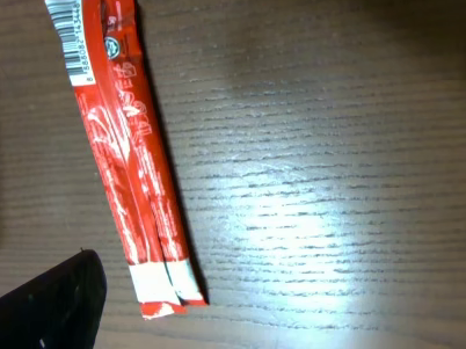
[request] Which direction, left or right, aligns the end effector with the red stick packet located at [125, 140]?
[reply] left
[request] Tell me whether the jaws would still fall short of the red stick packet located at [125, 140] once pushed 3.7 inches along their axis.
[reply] no
